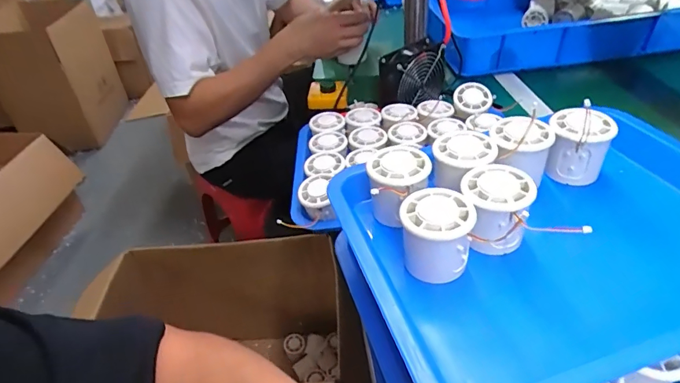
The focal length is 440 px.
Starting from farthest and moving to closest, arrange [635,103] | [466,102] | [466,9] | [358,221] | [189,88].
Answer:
[466,9], [635,103], [189,88], [466,102], [358,221]

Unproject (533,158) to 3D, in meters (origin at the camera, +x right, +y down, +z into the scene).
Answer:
(0.182, -0.031, 0.413)

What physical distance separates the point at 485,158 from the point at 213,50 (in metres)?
0.618

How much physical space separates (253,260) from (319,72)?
1.555 feet

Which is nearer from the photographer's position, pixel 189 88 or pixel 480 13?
pixel 189 88

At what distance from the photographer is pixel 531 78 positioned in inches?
37.30

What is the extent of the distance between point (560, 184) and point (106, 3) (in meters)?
2.530

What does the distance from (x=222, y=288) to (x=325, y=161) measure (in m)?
0.634

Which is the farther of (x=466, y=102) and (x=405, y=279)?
(x=466, y=102)

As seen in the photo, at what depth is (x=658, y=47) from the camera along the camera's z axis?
0.922m

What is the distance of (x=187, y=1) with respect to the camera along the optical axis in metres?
0.714

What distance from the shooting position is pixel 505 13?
126.2 centimetres

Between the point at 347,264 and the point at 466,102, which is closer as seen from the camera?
the point at 347,264

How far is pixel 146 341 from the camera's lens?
0.321 meters

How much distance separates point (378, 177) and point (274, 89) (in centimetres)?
77.1

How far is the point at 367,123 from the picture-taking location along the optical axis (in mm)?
695

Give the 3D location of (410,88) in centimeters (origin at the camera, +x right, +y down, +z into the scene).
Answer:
(12.1, -17.8, 76.1)

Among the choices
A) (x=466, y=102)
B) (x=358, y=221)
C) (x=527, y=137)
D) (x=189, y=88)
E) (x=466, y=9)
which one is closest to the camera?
(x=527, y=137)

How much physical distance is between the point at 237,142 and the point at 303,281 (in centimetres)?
38.4

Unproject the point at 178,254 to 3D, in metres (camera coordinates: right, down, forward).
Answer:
(-0.378, 0.147, 1.032)

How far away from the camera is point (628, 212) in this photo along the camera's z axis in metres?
0.447

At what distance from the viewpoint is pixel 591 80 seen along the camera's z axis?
0.967 meters

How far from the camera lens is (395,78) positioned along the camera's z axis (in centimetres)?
74.0
